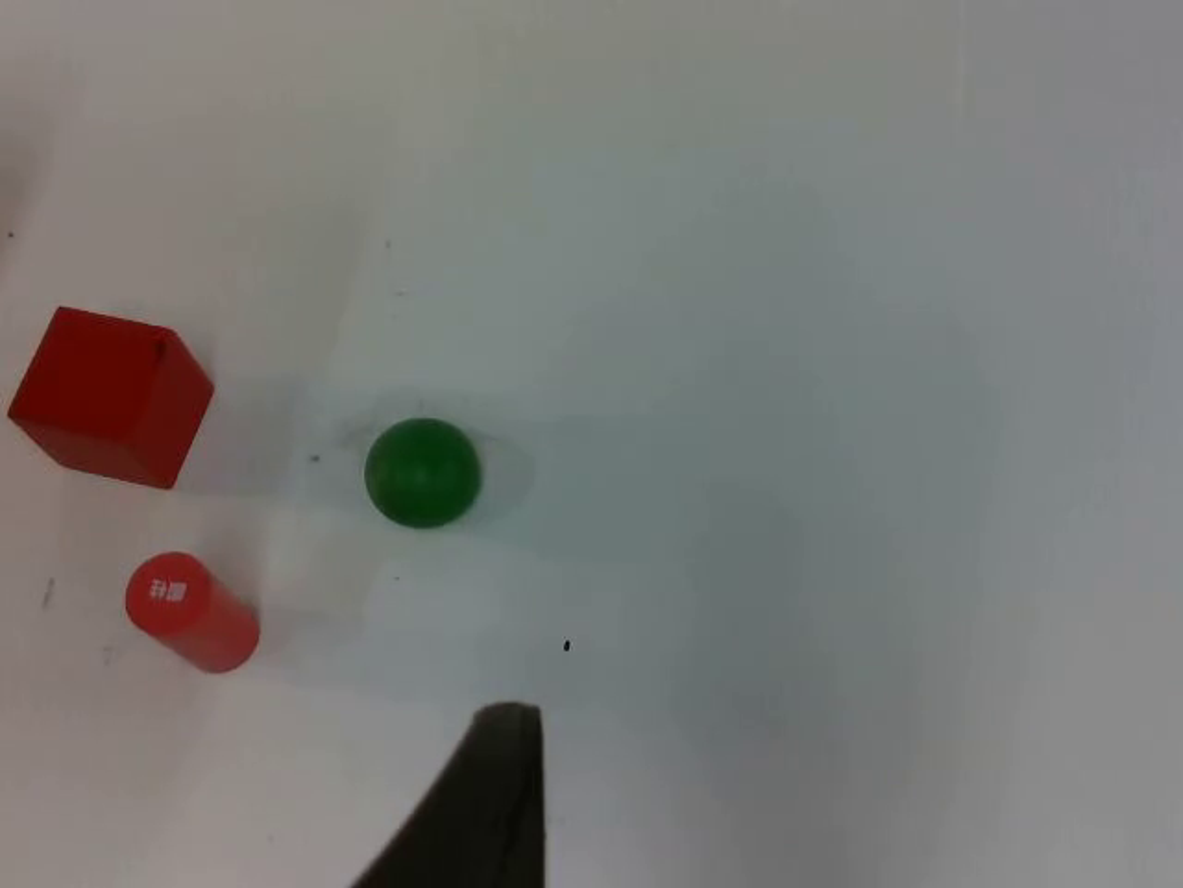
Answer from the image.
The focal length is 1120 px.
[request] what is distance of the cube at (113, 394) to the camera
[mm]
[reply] The depth is 422 mm.
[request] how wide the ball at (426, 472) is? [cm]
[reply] About 4.4 cm.
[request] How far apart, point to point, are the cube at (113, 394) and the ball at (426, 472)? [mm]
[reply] approx 119 mm
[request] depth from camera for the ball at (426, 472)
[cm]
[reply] It's about 42.0 cm away.
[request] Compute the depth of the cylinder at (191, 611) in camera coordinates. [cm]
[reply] Roughly 37.7 cm.
